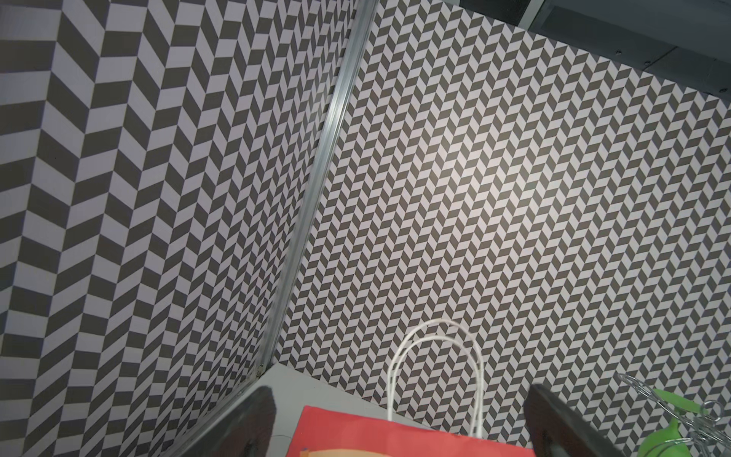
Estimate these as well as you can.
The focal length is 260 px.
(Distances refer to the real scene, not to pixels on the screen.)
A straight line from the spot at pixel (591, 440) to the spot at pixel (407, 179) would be 60.4 cm long.
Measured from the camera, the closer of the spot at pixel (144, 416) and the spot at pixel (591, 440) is the spot at pixel (591, 440).
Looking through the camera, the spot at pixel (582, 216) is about 60.9 cm away.
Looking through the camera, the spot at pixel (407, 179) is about 63.3 cm away.
